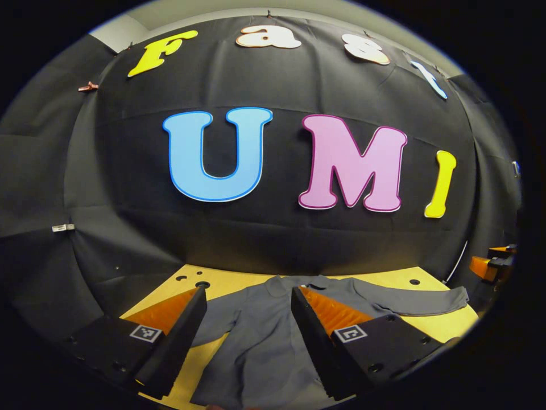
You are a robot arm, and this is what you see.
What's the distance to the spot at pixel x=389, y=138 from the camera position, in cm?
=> The camera is 44.3 centimeters from the spot at pixel x=389, y=138.
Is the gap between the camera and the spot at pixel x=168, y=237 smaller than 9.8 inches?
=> Nope
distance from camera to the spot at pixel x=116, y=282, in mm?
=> Estimated at 474 millimeters.
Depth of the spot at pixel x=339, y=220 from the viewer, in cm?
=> That's 52.9 centimeters.
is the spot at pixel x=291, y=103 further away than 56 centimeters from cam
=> Nope
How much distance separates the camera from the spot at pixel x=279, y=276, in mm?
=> It's roughly 616 millimeters from the lens.
